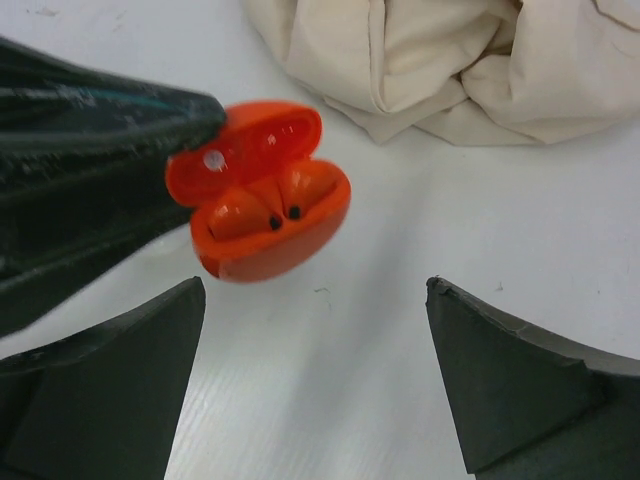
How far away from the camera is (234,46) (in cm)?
33.9

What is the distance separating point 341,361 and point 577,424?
7.69 inches

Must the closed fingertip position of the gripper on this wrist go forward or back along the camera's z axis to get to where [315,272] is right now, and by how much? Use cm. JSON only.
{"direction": "forward", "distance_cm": 12.2}

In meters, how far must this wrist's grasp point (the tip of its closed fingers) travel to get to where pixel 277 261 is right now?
0.04

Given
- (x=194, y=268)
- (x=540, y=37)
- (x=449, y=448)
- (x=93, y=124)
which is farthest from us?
(x=194, y=268)

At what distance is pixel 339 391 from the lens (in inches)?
9.66

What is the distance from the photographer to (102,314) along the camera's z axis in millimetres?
257

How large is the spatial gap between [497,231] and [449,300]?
0.19 m

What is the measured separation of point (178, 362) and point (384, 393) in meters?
0.16

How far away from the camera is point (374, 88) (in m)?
0.24

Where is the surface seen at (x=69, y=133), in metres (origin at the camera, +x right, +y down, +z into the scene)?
(-0.055, -0.024, 0.085)

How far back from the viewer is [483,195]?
11.65 inches

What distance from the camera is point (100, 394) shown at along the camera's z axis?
0.08 m

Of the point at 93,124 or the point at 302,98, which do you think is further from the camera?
the point at 302,98

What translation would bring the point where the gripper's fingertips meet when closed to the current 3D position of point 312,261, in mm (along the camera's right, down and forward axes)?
(-3, -3, 125)

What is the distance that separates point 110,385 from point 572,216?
31.9 centimetres

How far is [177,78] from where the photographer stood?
1.065ft

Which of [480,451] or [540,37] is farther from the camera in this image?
[540,37]

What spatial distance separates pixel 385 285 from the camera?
0.27 meters

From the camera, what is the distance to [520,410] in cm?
8.2

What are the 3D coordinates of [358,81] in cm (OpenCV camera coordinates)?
(2.4, -10.0, 24.3)

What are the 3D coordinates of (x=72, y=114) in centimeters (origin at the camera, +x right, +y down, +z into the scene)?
(-5.7, -2.9, 8.9)

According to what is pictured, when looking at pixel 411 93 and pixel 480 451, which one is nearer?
pixel 480 451

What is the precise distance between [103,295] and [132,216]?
0.19 meters

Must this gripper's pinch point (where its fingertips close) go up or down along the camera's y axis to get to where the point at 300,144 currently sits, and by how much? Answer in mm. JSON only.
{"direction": "up", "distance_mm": 44}

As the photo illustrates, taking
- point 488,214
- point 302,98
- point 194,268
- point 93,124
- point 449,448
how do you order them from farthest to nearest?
point 302,98 → point 488,214 → point 194,268 → point 449,448 → point 93,124

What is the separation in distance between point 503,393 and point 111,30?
0.40 meters
